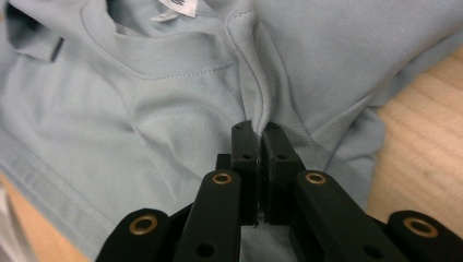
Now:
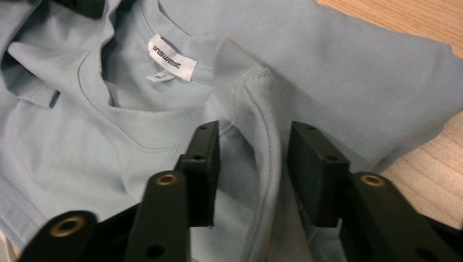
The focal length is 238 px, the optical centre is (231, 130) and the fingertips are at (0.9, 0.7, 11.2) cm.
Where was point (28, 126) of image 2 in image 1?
[30, 81]
